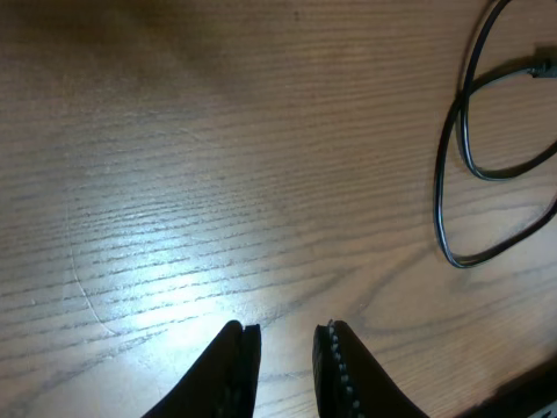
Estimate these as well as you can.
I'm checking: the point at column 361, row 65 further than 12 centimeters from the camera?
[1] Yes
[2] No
1
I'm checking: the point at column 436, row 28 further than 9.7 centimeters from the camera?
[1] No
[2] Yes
2
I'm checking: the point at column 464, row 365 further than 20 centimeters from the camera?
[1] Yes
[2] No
1
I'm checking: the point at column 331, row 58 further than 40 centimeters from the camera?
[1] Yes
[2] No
2
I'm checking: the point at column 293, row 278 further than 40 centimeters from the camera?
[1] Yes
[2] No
2
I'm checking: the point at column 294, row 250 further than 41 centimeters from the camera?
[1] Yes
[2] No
2
